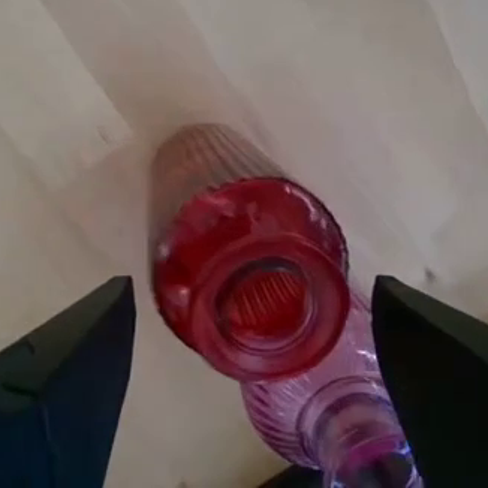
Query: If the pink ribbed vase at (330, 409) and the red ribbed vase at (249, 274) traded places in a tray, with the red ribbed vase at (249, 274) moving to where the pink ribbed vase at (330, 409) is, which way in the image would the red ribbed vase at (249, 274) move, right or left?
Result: right
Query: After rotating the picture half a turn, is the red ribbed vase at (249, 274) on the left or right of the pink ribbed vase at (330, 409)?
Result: right
